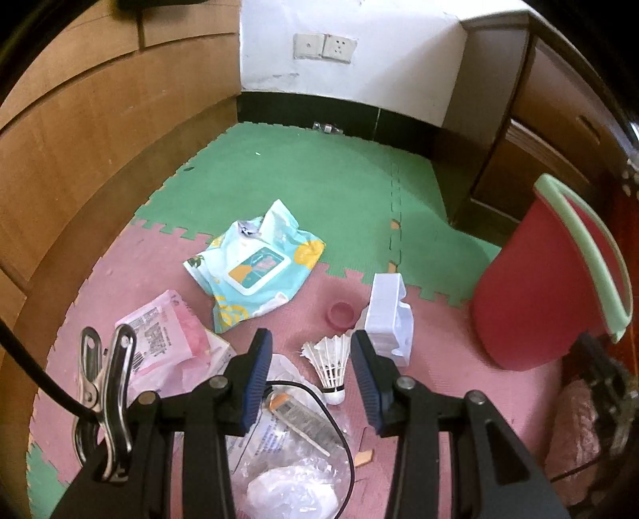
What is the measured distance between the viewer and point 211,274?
31.8cm

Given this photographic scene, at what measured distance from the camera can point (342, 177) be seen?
0.546 metres

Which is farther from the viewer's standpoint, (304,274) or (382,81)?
(382,81)

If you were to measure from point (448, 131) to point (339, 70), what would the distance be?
36.6 cm

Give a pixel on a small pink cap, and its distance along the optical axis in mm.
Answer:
[341, 313], 345 mm

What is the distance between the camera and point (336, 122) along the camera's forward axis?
2.238 ft

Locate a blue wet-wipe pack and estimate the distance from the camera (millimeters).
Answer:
(255, 272), 348 millimeters

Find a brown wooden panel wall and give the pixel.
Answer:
(80,132)

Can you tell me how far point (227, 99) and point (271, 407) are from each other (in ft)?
2.716

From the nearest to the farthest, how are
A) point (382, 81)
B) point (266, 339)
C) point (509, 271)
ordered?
point (266, 339), point (509, 271), point (382, 81)

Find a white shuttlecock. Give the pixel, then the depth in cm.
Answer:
(329,361), 26.4 cm

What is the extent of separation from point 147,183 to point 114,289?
264 millimetres

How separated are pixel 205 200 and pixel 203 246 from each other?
0.137 meters

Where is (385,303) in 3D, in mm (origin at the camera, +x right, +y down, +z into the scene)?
(79, 31, 244)

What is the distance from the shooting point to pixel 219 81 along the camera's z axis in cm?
50.1

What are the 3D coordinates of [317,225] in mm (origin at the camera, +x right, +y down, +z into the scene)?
(15, -87, 445)

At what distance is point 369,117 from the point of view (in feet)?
2.102

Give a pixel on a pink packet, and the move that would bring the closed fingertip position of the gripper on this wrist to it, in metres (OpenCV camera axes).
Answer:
(163, 331), offset (-0.159, 0.030, 0.100)

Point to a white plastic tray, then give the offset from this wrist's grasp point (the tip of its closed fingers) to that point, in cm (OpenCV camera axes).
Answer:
[389,315], offset (8.1, 0.8, 10.3)

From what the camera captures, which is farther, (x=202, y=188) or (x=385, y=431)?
(x=202, y=188)

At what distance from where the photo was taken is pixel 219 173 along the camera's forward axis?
531 mm

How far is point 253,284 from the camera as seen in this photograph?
0.334 m

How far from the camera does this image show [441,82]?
1.544 feet
